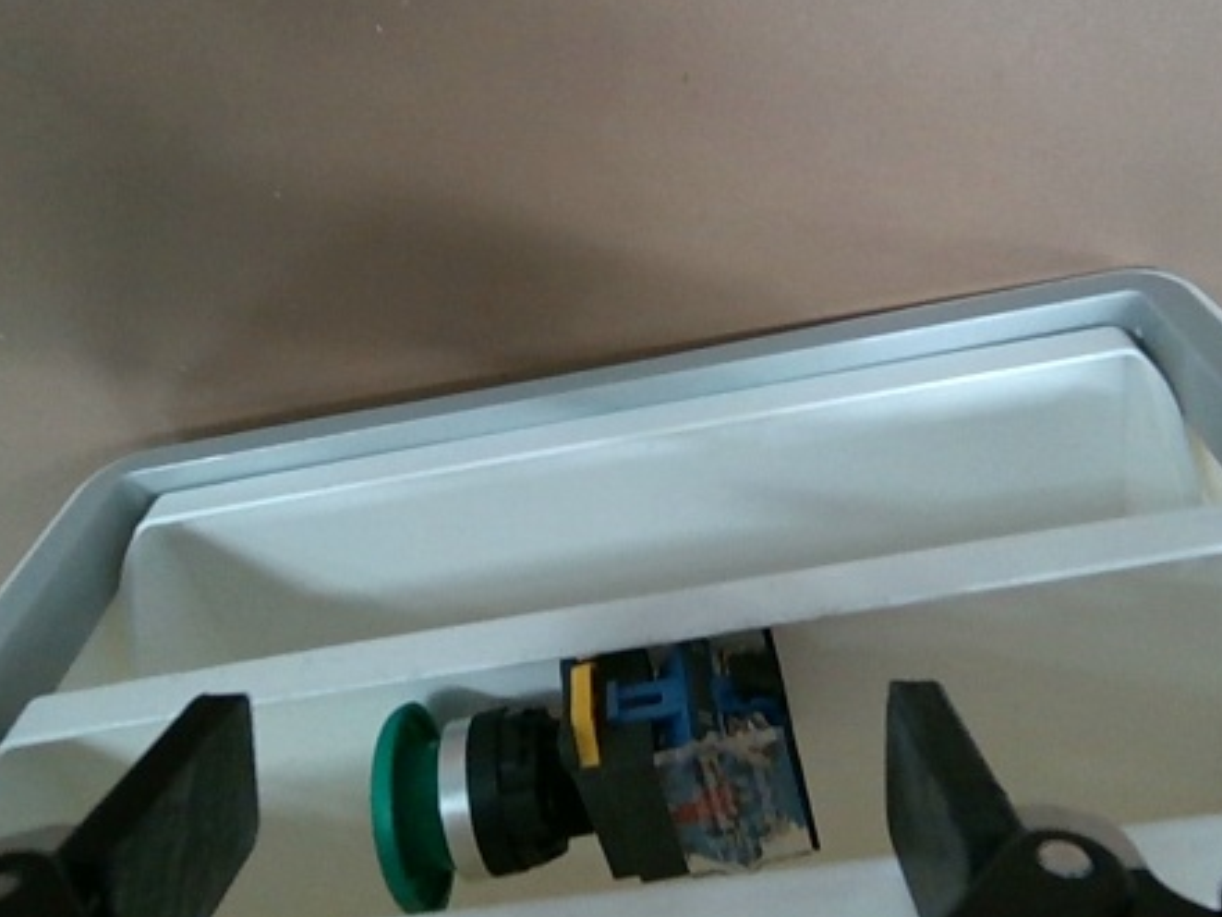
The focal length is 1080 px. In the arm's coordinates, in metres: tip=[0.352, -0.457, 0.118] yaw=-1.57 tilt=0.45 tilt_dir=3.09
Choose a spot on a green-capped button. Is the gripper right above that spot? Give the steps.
Green-capped button: pixel (583, 782)
Spot straight below the gripper: (613, 309)
Offset right in the picture ≈ 0.000 m
Offset up in the picture ≈ -0.024 m
Picture right, in the arm's axes = (cos(yaw), sin(yaw)) = (cos(-1.57), sin(-1.57)) = (0.001, -1.000)
Picture up, in the arm's axes = (-sin(yaw), cos(yaw)) = (1.000, 0.001)
Move = offset right × picture right + offset up × picture up = 0.000 × (0.001, -1.000) + (-0.024) × (1.000, 0.001) = (-0.024, 0.000) m
New position = tip + move = (0.352, -0.457) + (-0.024, 0.000) = (0.328, -0.457) m
Distance to move = √((-0.024)² + 0.000²) = 0.024 m
Lined up (within 0.02 m)? 0.024 ≥ 0.02, so no
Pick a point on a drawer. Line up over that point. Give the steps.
Drawer: pixel (666, 433)
Spot straight below the gripper: (613, 309)
Offset right in the picture ≈ 0.013 m
Offset up in the picture ≈ -0.021 m
Picture right, in the arm's axes = (cos(yaw), sin(yaw)) = (cos(-1.57), sin(-1.57)) = (0.001, -1.000)
Picture up, in the arm's axes = (-sin(yaw), cos(yaw)) = (1.000, 0.001)
Move = offset right × picture right + offset up × picture up = 0.013 × (0.001, -1.000) + (-0.021) × (1.000, 0.001) = (-0.021, -0.013) m
New position = tip + move = (0.352, -0.457) + (-0.021, -0.013) = (0.331, -0.470) m
Distance to move = √((-0.021)² + (-0.013)²) = 0.025 m
Lined up to begin with (within 0.02 m)? 0.025 ≥ 0.02, so no
